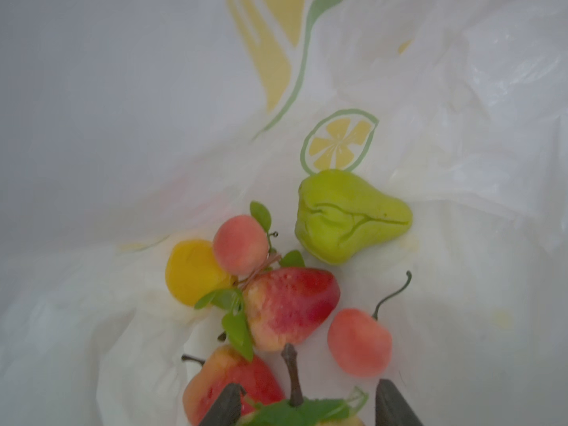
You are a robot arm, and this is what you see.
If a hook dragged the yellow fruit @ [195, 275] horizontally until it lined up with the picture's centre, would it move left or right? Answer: right
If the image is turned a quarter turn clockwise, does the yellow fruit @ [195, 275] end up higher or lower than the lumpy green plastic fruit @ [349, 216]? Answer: higher
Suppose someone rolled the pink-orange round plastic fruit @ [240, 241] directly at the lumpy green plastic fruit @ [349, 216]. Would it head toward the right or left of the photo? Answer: right
